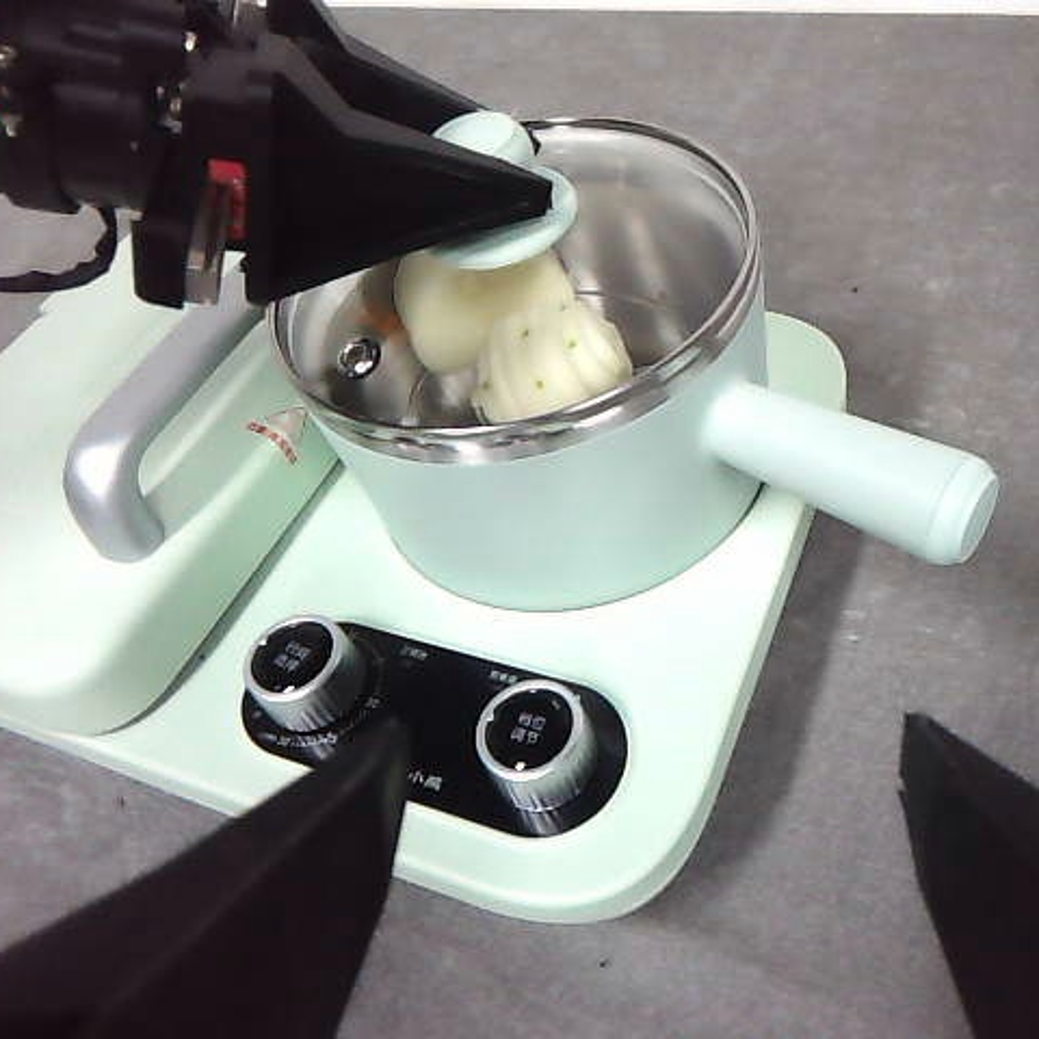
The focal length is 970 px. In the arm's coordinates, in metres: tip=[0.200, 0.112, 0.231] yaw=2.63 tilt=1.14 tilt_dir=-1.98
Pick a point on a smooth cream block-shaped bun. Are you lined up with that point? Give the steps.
Smooth cream block-shaped bun: at (462, 301)
Spot straight below the gripper: below the image
Error right in the image ≈ -0.085 m
Error up in the image ≈ 0.231 m
Image right, in the arm's axes = (cos(yaw), sin(yaw)) = (cos(2.63), sin(2.63)) = (-0.872, 0.490)
Image up, in the arm's axes = (-sin(yaw), cos(yaw)) = (-0.490, -0.872)
Move = error right * image right + error up * image up = -0.085 * (-0.872, 0.490) + 0.231 * (-0.490, -0.872) = (-0.039, -0.243) m
New position = tip + move = (0.200, 0.112) + (-0.039, -0.243) = (0.161, -0.131) m
Distance to move = sqrt((-0.039)^2 + (-0.243)^2) = 0.246 m
Lined up (within 0.02 m)? 0.246 >= 0.02, so no
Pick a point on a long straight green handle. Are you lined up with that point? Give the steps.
Long straight green handle: at (849, 468)
Spot straight below the gripper: below the image
Error right in the image ≈ 0.037 m
Error up in the image ≈ 0.138 m
Image right, in the arm's axes = (cos(yaw), sin(yaw)) = (cos(2.63), sin(2.63)) = (-0.872, 0.490)
Image up, in the arm's axes = (-sin(yaw), cos(yaw)) = (-0.490, -0.872)
Move = error right * image right + error up * image up = 0.037 * (-0.872, 0.490) + 0.138 * (-0.490, -0.872) = (-0.100, -0.102) m
New position = tip + move = (0.200, 0.112) + (-0.100, -0.102) = (0.100, 0.010) m
Distance to move = sqrt((-0.100)^2 + (-0.102)^2) = 0.143 m
Lined up (within 0.02 m)? 0.143 >= 0.02, so no
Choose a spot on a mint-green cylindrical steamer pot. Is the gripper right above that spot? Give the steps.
Mint-green cylindrical steamer pot: at (568, 468)
Spot straight below the gripper: below the image
Error right in the image ≈ -0.043 m
Error up in the image ≈ 0.141 m
Image right, in the arm's axes = (cos(yaw), sin(yaw)) = (cos(2.63), sin(2.63)) = (-0.872, 0.490)
Image up, in the arm's axes = (-sin(yaw), cos(yaw)) = (-0.490, -0.872)
Move = error right * image right + error up * image up = -0.043 * (-0.872, 0.490) + 0.141 * (-0.490, -0.872) = (-0.032, -0.144) m
New position = tip + move = (0.200, 0.112) + (-0.032, -0.144) = (0.168, -0.032) m
Distance to move = sqrt((-0.032)^2 + (-0.144)^2) = 0.148 m
Lined up (within 0.02 m)? 0.148 >= 0.02, so no
